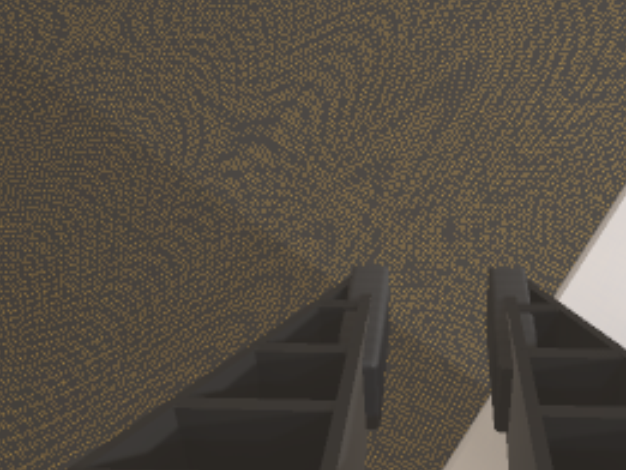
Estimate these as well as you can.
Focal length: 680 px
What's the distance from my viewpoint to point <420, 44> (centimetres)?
Maybe 128.3 cm.
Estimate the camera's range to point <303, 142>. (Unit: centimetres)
I'd say 133.1 cm.
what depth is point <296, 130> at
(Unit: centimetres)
About 133.8 cm.
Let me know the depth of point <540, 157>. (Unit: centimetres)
It's 119.2 cm away.
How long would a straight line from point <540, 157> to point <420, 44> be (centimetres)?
Straight line: 32.0 cm.
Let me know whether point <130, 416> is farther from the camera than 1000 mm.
yes
